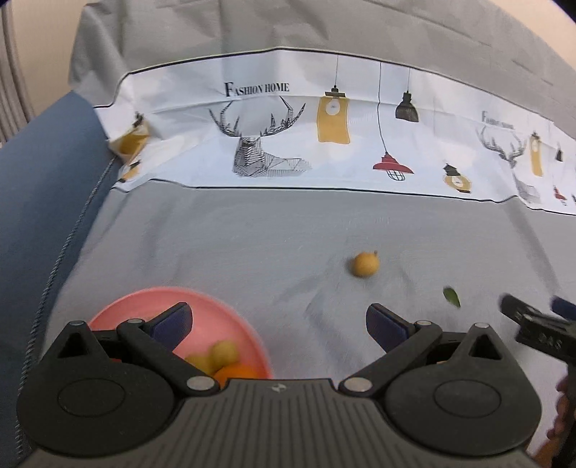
Question: By what amount is the surface at [236, 214] deeper than the surface at [325, 269]?
Answer: ~5.3 centimeters

Question: By what amount is the surface at [323, 126] deeper than the surface at [292, 229]?
Answer: ~13.8 centimeters

Question: By what amount is the surface at [233, 26] deeper than the surface at [127, 275]?
Answer: ~8.8 centimeters

Question: What distance is there between the surface at [323, 126] and the surface at [292, 229]?
Answer: ~25.8 centimeters

